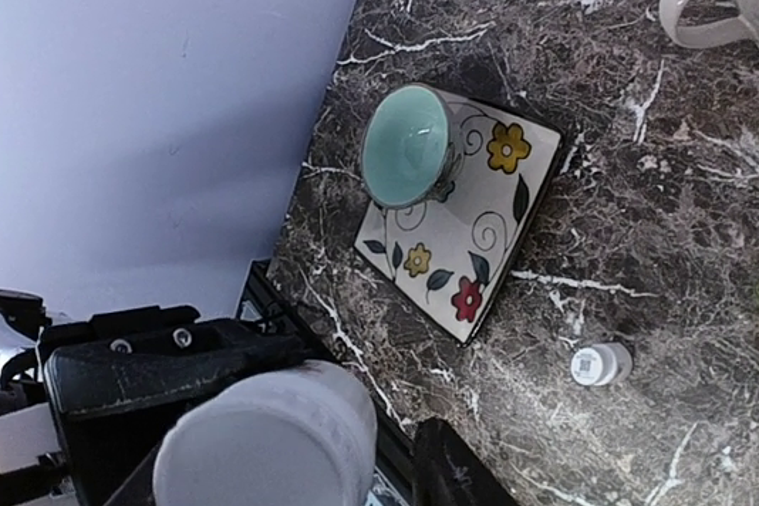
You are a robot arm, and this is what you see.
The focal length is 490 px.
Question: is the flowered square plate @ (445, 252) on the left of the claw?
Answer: No.

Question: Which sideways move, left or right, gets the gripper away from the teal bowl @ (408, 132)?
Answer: left

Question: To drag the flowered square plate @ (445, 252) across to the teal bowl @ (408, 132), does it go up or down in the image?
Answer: up

